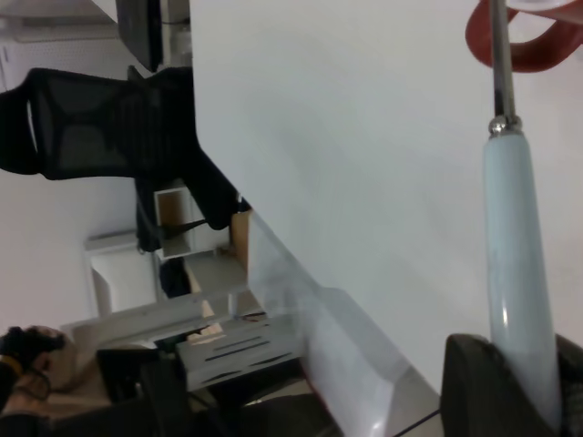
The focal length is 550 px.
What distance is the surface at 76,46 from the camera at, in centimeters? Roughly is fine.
265

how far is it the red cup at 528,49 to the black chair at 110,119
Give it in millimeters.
2121

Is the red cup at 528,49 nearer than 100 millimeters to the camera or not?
nope

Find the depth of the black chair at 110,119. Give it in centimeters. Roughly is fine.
217

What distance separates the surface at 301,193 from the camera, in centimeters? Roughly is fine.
53

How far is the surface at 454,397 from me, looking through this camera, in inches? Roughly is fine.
5

